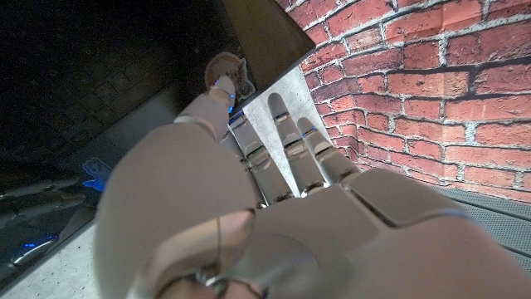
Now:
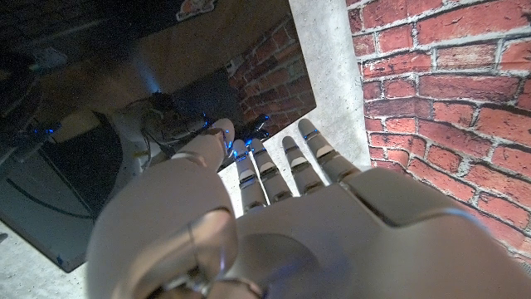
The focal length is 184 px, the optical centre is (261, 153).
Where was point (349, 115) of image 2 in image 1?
[304, 105]
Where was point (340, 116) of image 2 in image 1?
[296, 108]
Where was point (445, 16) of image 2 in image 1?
[342, 13]
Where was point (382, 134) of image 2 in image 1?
[331, 114]
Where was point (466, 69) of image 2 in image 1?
[368, 48]
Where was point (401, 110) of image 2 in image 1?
[338, 91]
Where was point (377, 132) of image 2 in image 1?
[327, 114]
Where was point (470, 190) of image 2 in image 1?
[401, 141]
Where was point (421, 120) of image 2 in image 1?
[355, 95]
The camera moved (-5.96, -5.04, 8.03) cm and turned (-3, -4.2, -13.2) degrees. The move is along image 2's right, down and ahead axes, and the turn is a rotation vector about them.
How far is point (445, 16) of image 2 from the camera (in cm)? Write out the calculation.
Same point in image 1: (342, 13)
Lens distortion: small, but non-square pixels can throw off triangulation
Depth by eye ~ 41.4 cm
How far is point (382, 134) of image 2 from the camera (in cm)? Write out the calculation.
Same point in image 1: (331, 114)
Lens distortion: small
Corrected for the turn = (331, 114) rotated by (3, 4.2, 13.2) degrees = (356, 122)
Shift in x = 356 - 382 = -26 px
Pixels from centre = 356 - 261 = 95 px
Depth = (focal length * move right - pixels from centre * move ahead) / shift = (184 * (-5.96) - 95 * 8.03) / (-26) = (-1096.64 - 762.85) / (-26) = -1859.49 / (-26) = 71.5 cm
